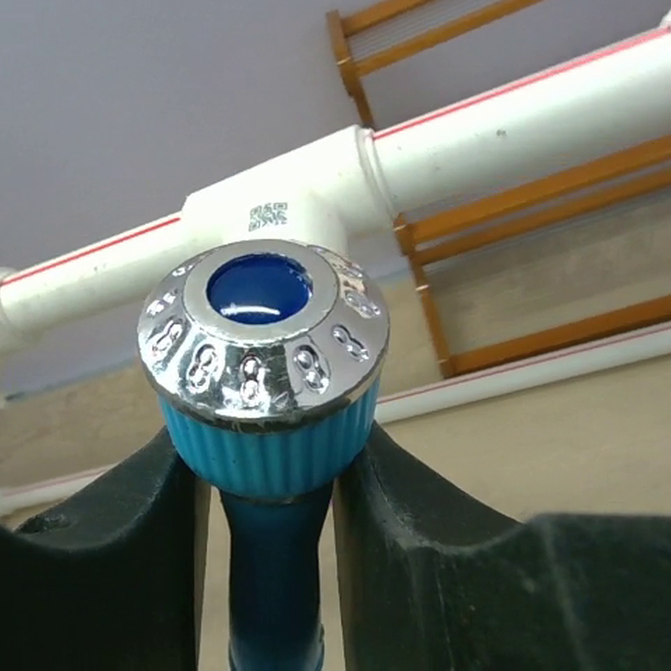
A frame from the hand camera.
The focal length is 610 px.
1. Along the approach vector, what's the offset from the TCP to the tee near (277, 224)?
4.8 centimetres
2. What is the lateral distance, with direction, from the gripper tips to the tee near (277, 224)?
right: 0.1 centimetres
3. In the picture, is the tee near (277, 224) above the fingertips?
yes
